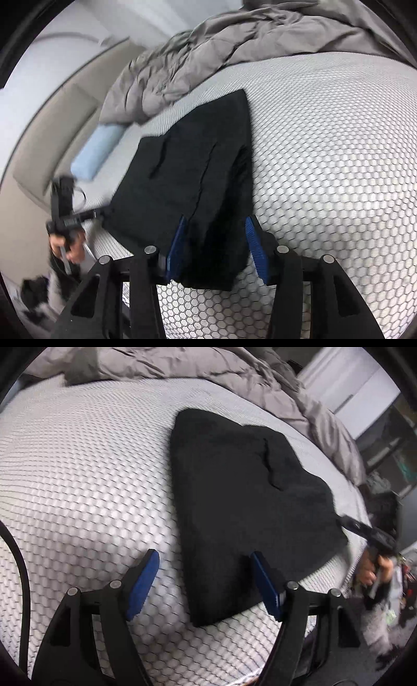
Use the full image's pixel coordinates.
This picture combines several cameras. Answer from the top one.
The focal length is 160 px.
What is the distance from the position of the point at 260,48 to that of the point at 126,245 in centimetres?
47.8

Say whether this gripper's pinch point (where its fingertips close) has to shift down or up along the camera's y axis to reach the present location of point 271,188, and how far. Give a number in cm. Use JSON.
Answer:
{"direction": "up", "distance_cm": 2.8}

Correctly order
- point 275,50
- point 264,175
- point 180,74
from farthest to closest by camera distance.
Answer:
point 180,74, point 275,50, point 264,175

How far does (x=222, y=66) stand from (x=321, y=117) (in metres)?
0.410

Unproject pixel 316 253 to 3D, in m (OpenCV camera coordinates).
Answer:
(0.070, 0.052, 0.085)

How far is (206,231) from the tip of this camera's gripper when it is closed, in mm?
11

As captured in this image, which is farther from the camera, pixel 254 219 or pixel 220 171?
pixel 220 171

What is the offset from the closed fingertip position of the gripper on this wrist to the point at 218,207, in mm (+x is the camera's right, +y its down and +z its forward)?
(3, -12, 4)

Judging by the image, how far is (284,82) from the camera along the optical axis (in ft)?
0.668

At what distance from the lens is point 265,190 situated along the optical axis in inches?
5.37

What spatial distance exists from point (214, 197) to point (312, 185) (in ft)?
0.282

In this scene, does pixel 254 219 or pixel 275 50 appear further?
pixel 275 50

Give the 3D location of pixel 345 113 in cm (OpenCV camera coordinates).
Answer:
(14.3, -7.0, 12.0)

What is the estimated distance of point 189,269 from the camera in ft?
0.367

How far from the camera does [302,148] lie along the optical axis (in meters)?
0.134

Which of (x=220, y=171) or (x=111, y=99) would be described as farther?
(x=111, y=99)

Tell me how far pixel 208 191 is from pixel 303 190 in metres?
0.085

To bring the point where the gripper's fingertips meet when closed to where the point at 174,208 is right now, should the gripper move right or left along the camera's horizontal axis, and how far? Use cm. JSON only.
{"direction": "left", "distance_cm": 4.3}

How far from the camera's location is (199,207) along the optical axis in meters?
0.146

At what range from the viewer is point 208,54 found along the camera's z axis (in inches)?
15.06

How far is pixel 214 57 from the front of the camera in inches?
15.14

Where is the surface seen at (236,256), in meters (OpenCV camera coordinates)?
(0.017, 0.060, 0.113)

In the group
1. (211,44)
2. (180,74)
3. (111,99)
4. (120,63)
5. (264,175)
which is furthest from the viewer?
(120,63)

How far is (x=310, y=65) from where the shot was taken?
196 millimetres

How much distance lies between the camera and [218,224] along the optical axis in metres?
0.130

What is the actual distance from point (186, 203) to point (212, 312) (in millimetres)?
107

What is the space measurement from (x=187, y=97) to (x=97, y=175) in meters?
0.543
